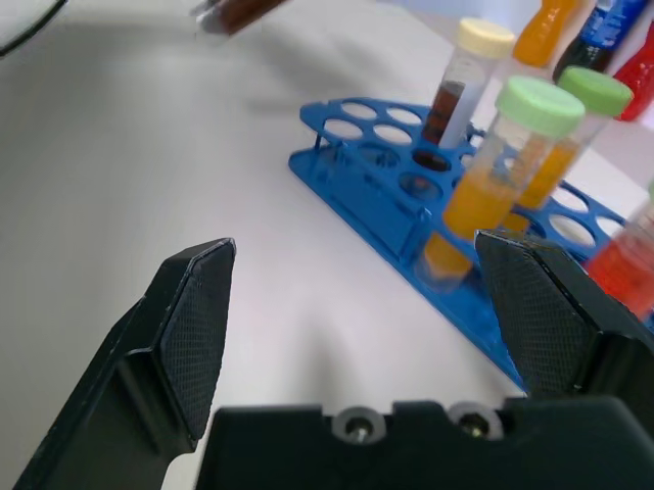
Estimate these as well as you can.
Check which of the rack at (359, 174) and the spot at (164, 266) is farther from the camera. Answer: The rack at (359, 174), I'd say.
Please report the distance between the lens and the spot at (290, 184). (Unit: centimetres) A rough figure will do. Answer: Maybe 29 cm.
